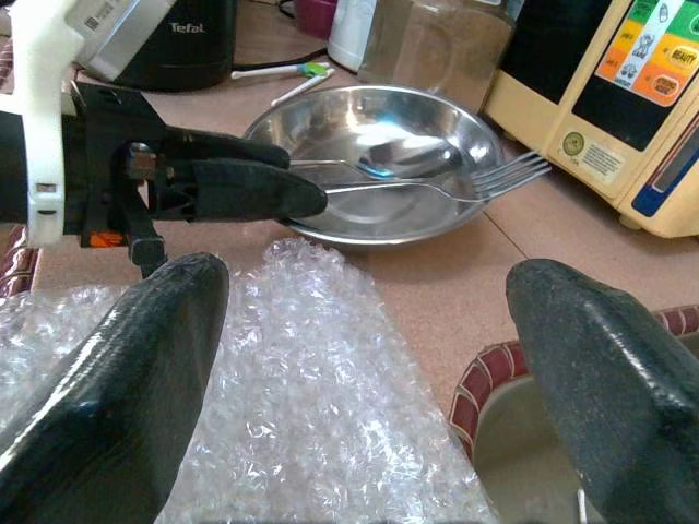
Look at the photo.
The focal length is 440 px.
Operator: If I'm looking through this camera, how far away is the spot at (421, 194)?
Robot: 10.8 inches.
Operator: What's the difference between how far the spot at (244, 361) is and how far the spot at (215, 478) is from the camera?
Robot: 1.1 inches.
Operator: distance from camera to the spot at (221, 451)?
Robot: 4.8 inches.
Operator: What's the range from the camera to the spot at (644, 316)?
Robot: 2.7 inches.
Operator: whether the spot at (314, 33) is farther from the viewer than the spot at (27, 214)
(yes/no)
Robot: Yes.
